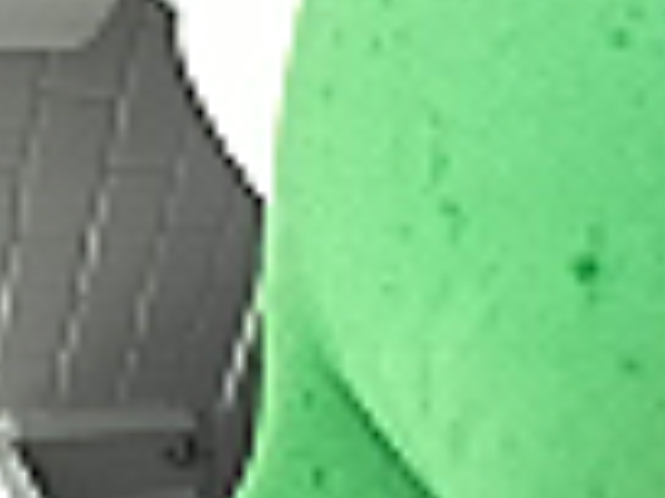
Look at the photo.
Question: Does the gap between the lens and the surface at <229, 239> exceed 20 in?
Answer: yes

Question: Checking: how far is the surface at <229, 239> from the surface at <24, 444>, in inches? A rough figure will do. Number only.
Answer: 13

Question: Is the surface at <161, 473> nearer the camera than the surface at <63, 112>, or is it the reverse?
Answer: surface at <63, 112>

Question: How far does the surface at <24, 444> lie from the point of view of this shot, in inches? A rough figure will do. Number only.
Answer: 40

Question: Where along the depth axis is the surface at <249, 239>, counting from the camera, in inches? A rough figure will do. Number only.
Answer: 43

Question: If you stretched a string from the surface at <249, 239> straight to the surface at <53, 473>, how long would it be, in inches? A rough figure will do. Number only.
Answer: 14

